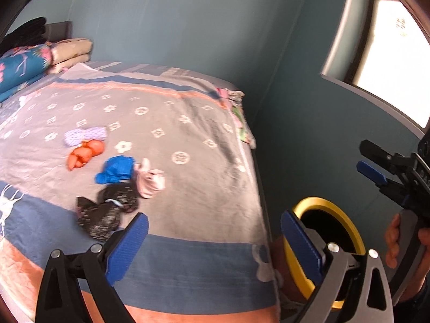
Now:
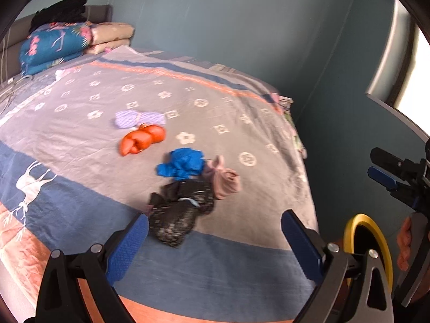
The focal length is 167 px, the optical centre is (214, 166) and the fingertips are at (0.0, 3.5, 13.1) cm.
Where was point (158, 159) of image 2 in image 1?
[97, 169]
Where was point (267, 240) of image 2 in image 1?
[192, 233]
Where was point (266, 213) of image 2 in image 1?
[194, 207]
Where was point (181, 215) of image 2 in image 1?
[104, 214]
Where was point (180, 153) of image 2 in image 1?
[111, 161]
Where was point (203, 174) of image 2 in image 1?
[132, 177]
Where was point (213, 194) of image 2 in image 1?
[137, 194]
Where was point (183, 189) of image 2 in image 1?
[109, 192]
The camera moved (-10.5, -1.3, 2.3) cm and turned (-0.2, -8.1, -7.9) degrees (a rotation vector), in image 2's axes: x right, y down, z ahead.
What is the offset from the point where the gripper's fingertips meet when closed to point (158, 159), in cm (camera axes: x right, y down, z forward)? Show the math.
Same point in image 1: (97, 169)
Lens distortion: too large to triangulate
Estimated depth: about 32.4 cm
Right of the camera: about -11.5 cm
Down from the camera: about -1.5 cm
From the fingertips = (right, down, depth) - fingertips = (-11.5, -1.5, 32.4) - (0.0, 3.5, 13.1) = (-11.5, -5.0, 19.3) cm
Would closing now pinch that exact spot? no
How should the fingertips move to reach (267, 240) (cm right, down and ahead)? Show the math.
Same point in image 1: (192, 233)
Lens distortion: too large to triangulate
Estimated depth: about 25.4 cm
Right of the camera: about 9.1 cm
Down from the camera: about 12.5 cm
From the fingertips = (right, down, depth) - fingertips = (9.1, 12.5, 25.4) - (0.0, 3.5, 13.1) = (9.1, 9.0, 12.3) cm
Would closing now pinch that exact spot? no
